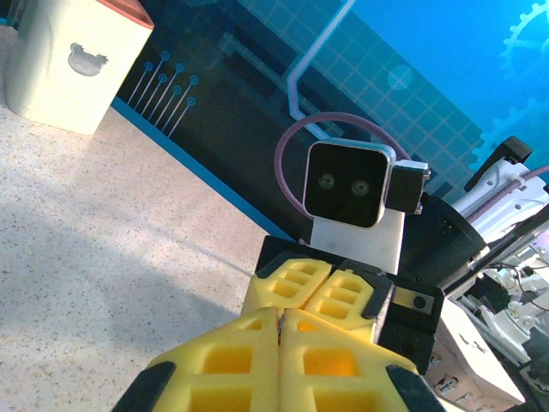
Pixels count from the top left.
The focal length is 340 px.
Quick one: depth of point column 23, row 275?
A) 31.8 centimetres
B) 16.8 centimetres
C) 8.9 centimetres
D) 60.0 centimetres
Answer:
A)
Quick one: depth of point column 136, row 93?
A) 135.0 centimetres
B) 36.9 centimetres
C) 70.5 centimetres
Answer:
C)
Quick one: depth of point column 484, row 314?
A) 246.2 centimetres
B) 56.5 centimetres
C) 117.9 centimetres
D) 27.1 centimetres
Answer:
C)
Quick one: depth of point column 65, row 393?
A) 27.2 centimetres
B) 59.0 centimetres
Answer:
A)
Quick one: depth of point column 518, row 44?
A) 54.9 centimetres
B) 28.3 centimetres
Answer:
A)
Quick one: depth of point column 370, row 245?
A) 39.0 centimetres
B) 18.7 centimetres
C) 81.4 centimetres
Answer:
B)
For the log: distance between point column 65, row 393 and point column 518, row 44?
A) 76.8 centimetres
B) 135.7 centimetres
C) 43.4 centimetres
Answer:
A)
